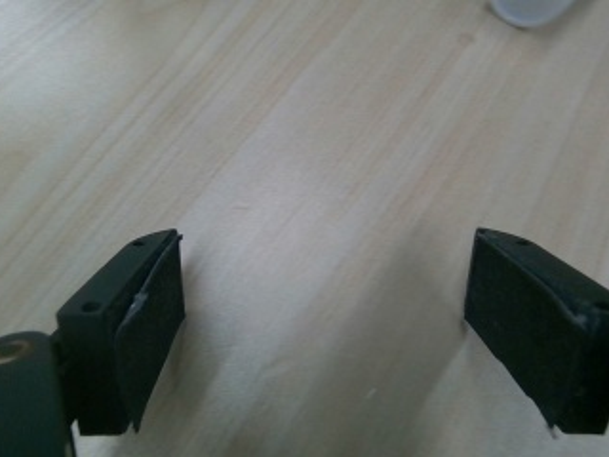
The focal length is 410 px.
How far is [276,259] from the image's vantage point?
112 mm

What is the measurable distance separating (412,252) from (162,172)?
0.075 metres

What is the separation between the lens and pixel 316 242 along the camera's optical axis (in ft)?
0.374

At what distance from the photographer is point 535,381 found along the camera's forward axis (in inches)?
2.90

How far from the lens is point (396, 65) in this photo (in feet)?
0.458

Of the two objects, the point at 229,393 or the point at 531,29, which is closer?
the point at 229,393

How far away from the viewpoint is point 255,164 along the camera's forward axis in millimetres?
122

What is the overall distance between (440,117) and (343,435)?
0.097 metres

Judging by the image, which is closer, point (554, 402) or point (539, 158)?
point (554, 402)

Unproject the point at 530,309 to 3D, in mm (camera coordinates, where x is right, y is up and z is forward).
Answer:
(40, -14, 74)

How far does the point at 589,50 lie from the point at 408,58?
2.57 inches

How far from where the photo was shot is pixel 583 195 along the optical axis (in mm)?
126

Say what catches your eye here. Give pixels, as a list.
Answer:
- white cap (528,8)

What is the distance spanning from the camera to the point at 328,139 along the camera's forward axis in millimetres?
127

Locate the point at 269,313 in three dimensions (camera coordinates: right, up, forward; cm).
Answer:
(-0.9, -2.2, 10.6)

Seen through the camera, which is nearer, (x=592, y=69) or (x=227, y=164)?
(x=227, y=164)

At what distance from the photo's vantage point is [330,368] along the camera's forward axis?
0.336 feet

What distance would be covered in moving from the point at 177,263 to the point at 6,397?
4.1 cm
